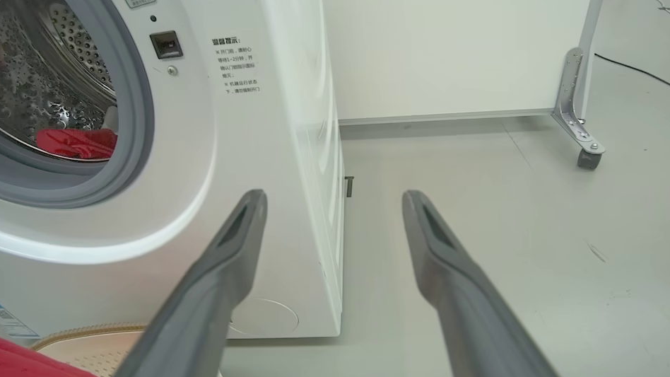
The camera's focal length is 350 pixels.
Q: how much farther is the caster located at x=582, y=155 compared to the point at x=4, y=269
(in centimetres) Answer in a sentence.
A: Depth difference is 34cm.
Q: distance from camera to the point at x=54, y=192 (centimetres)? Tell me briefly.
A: 36cm, roughly.
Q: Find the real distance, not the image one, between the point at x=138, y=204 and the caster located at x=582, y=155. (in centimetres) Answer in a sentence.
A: That's roughly 85cm.
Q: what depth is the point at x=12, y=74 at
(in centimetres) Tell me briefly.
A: 50cm.
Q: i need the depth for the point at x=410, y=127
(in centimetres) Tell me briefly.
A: 98cm.
